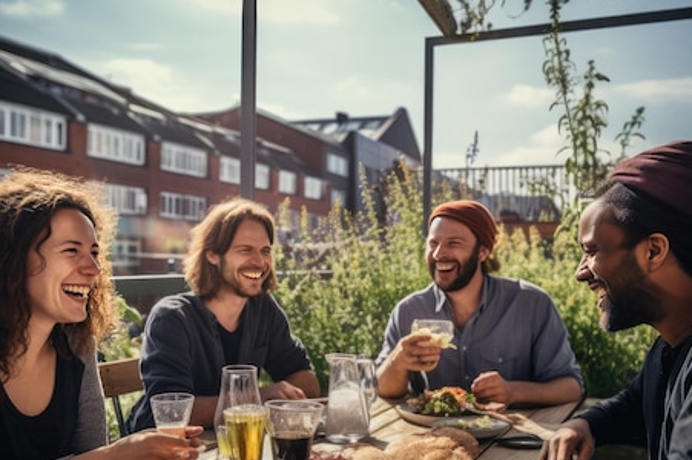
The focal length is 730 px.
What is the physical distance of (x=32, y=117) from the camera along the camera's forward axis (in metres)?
48.5

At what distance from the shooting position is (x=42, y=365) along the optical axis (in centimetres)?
186

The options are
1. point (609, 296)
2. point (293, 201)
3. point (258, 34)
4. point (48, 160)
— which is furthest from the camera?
point (293, 201)

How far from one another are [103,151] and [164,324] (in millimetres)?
54244

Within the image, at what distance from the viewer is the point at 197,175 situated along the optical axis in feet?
199

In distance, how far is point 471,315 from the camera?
312 cm

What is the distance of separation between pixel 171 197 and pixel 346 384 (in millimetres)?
58100

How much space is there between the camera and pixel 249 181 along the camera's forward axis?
363 centimetres

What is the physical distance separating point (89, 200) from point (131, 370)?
2.80 ft

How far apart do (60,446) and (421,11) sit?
3.49m

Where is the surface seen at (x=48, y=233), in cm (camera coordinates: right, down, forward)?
(-74, 1, 182)

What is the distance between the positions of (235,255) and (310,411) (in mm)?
1201

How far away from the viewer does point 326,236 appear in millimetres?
5476

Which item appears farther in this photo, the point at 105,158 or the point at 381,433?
the point at 105,158

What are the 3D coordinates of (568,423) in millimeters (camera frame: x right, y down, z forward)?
(603, 526, 1954)

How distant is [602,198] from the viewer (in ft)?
5.15

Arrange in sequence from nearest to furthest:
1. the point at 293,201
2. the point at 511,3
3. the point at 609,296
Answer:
1. the point at 609,296
2. the point at 511,3
3. the point at 293,201

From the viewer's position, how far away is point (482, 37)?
4.59 meters

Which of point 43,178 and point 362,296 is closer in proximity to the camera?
point 43,178

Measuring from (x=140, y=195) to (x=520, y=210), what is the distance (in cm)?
4238

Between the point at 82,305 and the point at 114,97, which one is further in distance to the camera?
the point at 114,97

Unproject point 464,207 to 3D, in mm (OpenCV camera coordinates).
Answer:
(506, -94, 3130)

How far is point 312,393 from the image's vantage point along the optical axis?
9.35 feet
